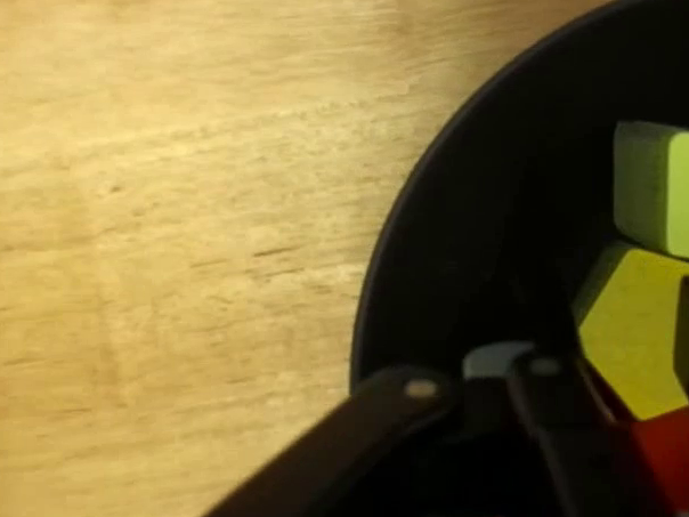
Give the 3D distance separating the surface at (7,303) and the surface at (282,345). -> 0.08 m
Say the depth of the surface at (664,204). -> 0.18 m
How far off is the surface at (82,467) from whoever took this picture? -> 0.26 m
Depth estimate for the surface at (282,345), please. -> 0.24 m
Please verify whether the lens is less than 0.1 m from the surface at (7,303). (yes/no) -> no
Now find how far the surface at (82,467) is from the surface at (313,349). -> 0.08 m
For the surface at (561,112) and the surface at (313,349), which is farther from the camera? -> the surface at (313,349)
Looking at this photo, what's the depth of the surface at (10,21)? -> 0.25 m
